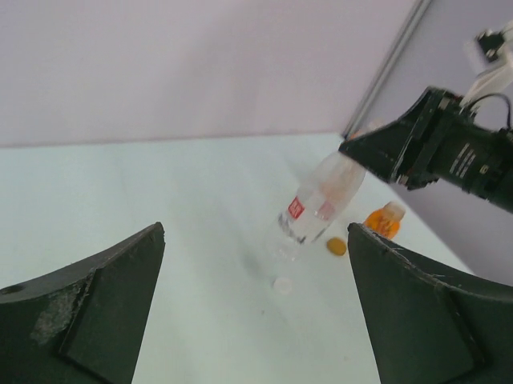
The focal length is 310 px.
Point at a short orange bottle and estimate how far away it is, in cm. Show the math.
Position in the image: (383, 222)
Endpoints: (375, 211), (400, 225)
Apparent size = √((400 - 375)² + (225 - 211)²) = 29 px
Actual size ≈ 5.4 cm
Distance = focal length × actual size / apparent size = 310 × 5.4 / 29 = 57.7 cm
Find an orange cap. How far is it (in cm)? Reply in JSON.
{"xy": [336, 246], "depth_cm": 63.5}
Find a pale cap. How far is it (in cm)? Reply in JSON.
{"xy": [281, 284], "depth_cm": 54.0}
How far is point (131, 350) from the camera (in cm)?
11.2
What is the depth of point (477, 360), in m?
0.06
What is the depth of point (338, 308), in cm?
54.0
